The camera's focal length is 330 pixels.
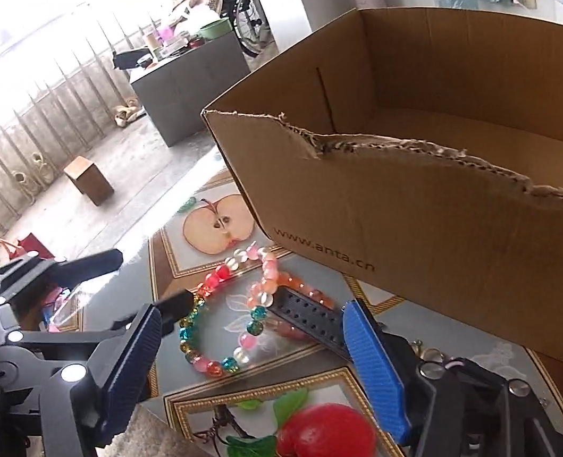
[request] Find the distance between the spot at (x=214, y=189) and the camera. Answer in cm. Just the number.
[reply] 31.2
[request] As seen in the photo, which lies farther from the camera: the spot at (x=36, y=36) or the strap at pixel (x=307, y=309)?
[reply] spot at (x=36, y=36)
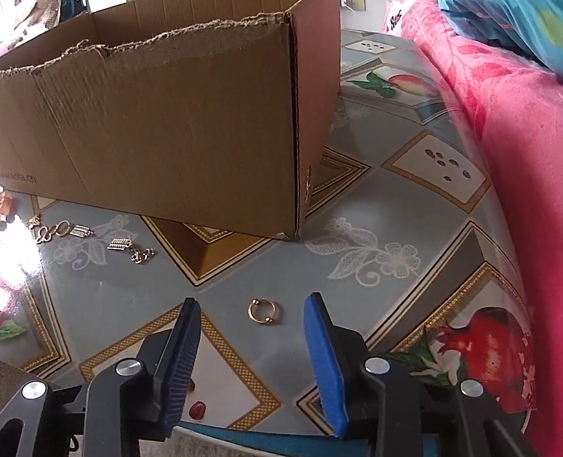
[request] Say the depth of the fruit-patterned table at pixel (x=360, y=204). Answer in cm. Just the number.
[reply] 19.0
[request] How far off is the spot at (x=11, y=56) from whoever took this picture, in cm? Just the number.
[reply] 20.5
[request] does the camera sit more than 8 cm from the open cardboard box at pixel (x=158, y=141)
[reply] Yes.
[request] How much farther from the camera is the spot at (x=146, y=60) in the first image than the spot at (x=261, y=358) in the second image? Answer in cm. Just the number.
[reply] 130.1
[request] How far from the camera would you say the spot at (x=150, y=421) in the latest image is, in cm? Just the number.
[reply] 5.9
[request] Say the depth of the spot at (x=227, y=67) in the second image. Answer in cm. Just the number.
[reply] 10.8
